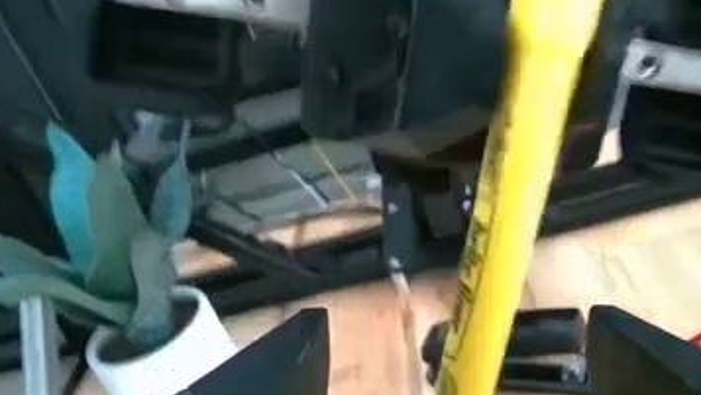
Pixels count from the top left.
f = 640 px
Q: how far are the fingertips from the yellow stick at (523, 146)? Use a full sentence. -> Measured at the fingertips, my distance to the yellow stick at (523, 146) is 3.4 cm.
